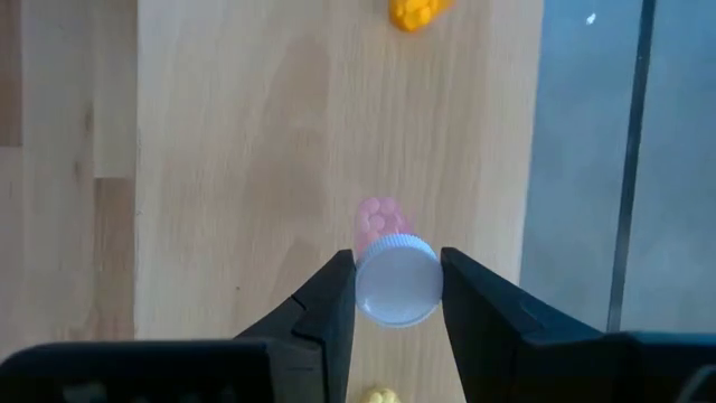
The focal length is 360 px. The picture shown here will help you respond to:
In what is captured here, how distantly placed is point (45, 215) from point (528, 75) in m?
0.34

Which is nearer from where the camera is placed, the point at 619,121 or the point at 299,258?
the point at 299,258

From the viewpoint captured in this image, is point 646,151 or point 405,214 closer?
point 405,214

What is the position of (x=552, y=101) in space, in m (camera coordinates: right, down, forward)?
(0.694, -0.374, 1.340)

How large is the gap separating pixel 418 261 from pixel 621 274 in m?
1.78

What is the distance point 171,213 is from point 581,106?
5.137 ft

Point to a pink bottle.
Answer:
[380,224]

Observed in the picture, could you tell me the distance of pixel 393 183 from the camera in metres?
0.18

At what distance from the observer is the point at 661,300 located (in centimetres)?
158.0

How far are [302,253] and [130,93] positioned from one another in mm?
208

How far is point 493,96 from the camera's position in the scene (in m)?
0.19

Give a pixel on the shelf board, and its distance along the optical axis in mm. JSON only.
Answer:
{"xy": [247, 168], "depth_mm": 162}

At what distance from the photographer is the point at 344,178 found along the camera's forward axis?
173mm

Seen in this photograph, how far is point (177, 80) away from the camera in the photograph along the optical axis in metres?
0.15

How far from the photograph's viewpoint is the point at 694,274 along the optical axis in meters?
1.62

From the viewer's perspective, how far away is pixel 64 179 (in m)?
0.27

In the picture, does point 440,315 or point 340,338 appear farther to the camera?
point 440,315

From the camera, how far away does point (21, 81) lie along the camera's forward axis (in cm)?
25.4

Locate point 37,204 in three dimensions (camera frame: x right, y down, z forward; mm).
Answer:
(-241, 2, 263)
